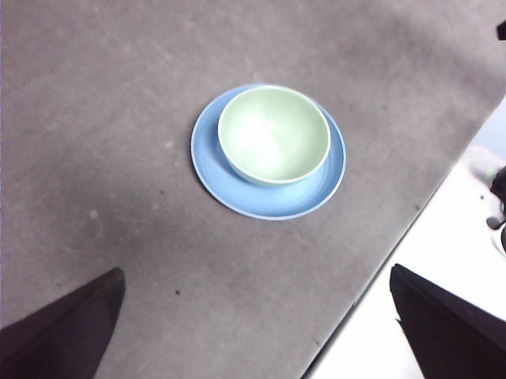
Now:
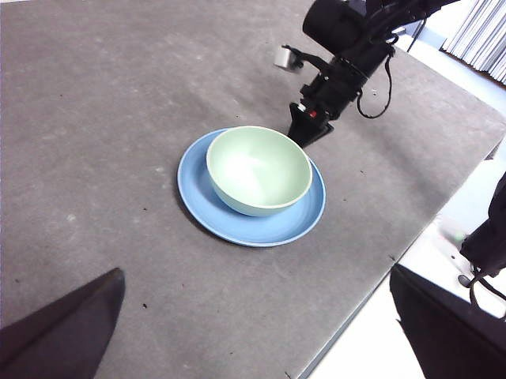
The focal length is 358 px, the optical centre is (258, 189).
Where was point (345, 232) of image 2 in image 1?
[367, 186]
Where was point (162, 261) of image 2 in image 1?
[187, 246]
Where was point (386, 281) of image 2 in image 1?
[408, 234]
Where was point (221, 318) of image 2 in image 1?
[250, 295]
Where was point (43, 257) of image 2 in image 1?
[77, 258]
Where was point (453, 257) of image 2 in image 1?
[482, 198]
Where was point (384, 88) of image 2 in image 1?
out of view
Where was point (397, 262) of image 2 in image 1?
[421, 212]
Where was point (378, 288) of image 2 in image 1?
[400, 243]
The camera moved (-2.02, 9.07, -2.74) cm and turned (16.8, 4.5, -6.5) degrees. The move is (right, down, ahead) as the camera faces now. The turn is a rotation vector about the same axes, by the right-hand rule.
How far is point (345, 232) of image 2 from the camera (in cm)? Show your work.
In image 1: (367, 186)
Lens distortion: small
With the camera's turn undone = (367, 186) rotated by (-16.8, -4.5, 6.5) degrees = (335, 304)
Shift in y = 304 - 232 = 72 px
Pixels from centre = 304 - 189 = 115 px
Depth = (focal length * move down - pixels from centre * move ahead) / shift = (358 * 9.07 - 115 * (-2.74)) / 72 = (3247.06 - (-315.1)) / 72 = 3562.16 / 72 = 49.5 cm
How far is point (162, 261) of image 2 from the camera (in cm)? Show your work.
In image 1: (187, 246)
Lens distortion: small
With the camera's turn undone = (187, 246) rotated by (-16.8, -4.5, 6.5) degrees = (136, 353)
Shift in y = 353 - 261 = 92 px
Pixels from centre = 353 - 189 = 164 px
Depth = (focal length * move down - pixels from centre * move ahead) / shift = (358 * 9.07 - 164 * (-2.74)) / 92 = (3247.06 - (-449.36)) / 92 = 3696.42 / 92 = 40.2 cm
